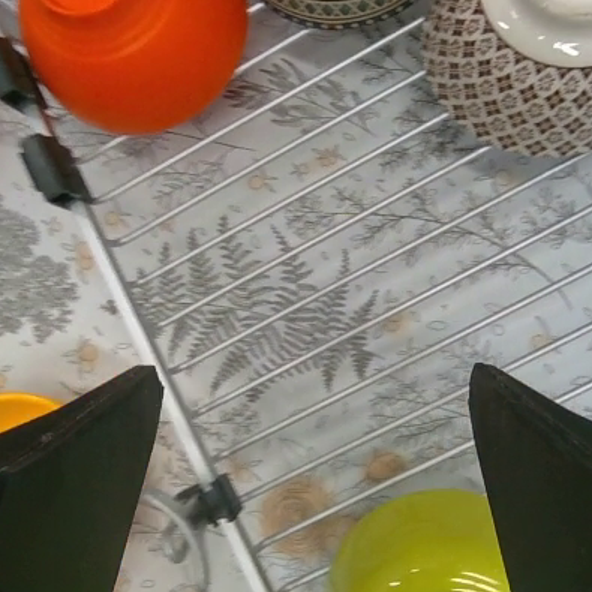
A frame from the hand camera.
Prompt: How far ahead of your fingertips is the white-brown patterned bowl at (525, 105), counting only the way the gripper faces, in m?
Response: 0.134 metres

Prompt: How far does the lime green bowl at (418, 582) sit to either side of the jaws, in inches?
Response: right by 1.6 inches

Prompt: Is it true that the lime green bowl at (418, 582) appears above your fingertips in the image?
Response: no

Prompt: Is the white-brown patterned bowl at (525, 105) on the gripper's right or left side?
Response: right

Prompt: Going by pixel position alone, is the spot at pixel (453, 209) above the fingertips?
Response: yes

